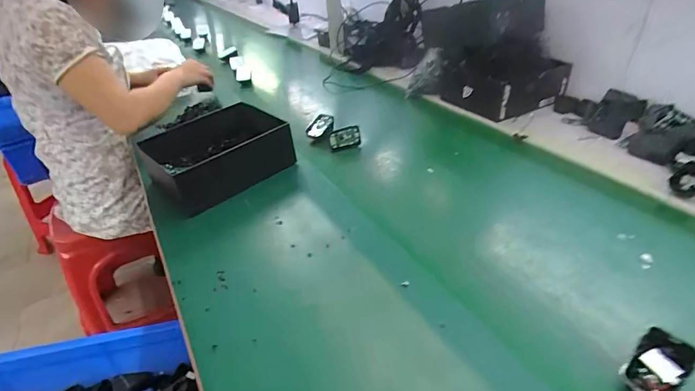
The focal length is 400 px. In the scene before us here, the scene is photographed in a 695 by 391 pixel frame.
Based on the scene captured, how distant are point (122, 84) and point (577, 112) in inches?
40.90

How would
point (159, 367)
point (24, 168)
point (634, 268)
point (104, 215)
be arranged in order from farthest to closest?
point (24, 168) → point (104, 215) → point (159, 367) → point (634, 268)

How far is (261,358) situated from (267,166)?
407mm

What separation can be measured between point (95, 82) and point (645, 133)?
112.1 centimetres

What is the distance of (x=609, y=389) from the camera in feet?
1.334

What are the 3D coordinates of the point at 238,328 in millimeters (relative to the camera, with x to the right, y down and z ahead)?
(-132, 161, 488)

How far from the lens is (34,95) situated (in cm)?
88.2

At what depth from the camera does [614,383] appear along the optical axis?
407 millimetres

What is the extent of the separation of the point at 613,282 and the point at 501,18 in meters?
0.658

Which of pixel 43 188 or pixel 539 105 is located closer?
pixel 539 105

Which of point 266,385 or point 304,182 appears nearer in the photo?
point 266,385

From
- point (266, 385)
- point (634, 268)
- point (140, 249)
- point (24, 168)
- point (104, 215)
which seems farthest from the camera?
point (24, 168)

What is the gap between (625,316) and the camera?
465 millimetres

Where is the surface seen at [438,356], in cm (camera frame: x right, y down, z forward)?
(10.0, 17.8, 44.4)

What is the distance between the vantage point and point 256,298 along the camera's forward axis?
0.526 m

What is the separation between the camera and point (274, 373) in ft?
1.395

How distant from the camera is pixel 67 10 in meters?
0.838

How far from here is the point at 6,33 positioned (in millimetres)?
819

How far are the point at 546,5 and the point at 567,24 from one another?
0.223 ft

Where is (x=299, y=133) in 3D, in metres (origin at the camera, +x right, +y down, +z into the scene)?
(-0.107, -0.137, 0.891)

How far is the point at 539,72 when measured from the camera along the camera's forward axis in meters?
0.959

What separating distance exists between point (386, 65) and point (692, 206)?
92.9 centimetres

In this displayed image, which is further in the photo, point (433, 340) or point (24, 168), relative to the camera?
point (24, 168)
